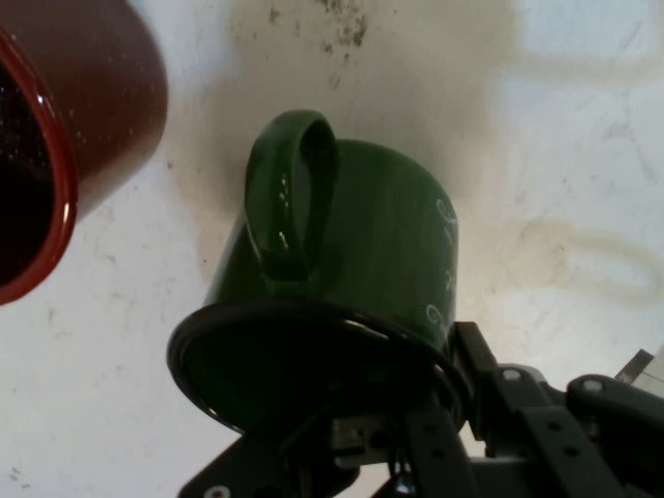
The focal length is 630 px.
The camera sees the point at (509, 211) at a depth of 0.245 m.
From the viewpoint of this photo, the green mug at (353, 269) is 0.148 m away.
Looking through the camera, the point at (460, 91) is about 0.229 m away.
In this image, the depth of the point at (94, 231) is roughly 0.275 m.
